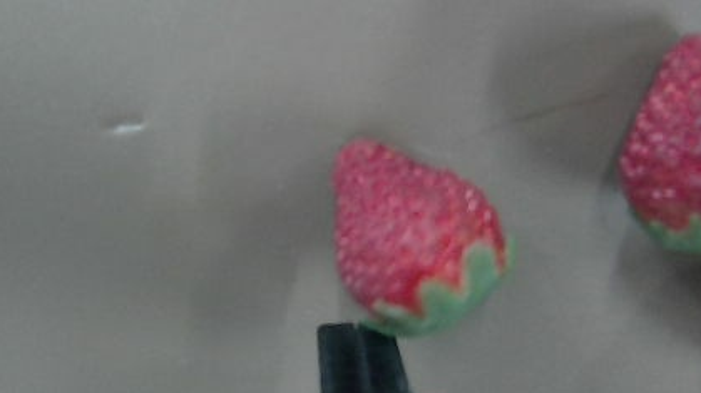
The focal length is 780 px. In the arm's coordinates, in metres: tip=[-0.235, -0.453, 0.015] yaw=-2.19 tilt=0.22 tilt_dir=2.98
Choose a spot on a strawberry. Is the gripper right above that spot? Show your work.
Strawberry: pixel (424, 253)
Going straight down, the gripper lands at: (357, 372)
Error right in the image ≈ 0.009 m
Error up in the image ≈ 0.036 m
Image right, in the arm's axes = (cos(yaw), sin(yaw)) = (cos(-2.19), sin(-2.19)) = (-0.580, -0.814)
Image up, in the arm's axes = (-sin(yaw), cos(yaw)) = (0.814, -0.580)
Move = error right * image right + error up * image up = 0.009 * (-0.580, -0.814) + 0.036 * (0.814, -0.580) = (0.024, -0.028) m
Target = tip + move = (-0.235, -0.453) + (0.024, -0.028) = (-0.211, -0.481) m
Length of the move = sqrt(0.024^2 + (-0.028)^2) = 0.037 m
Lined up (within 0.02 m)? 0.037 >= 0.02, so no
